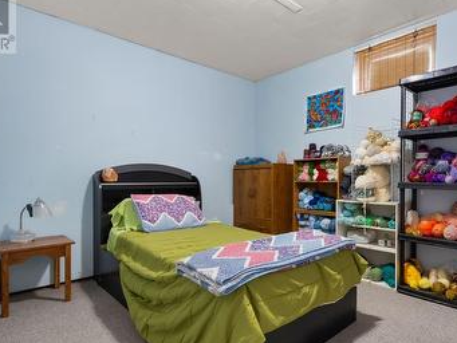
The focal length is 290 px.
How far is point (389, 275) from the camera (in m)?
2.95
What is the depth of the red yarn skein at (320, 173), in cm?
354.8
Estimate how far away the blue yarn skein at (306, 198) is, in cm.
368.0
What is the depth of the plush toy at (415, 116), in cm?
272.9
